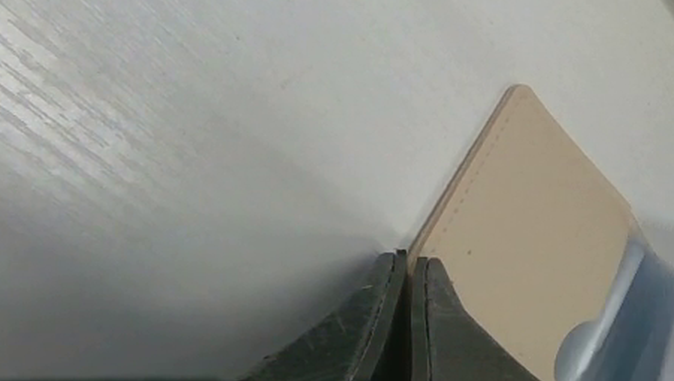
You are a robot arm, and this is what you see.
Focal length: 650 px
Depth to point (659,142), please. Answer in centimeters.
20.7 cm.
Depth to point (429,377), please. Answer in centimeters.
7.9 cm.
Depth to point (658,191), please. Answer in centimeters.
20.7 cm.
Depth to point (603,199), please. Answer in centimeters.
18.7 cm.
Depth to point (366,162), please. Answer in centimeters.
14.9 cm.
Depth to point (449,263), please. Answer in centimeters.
15.7 cm.
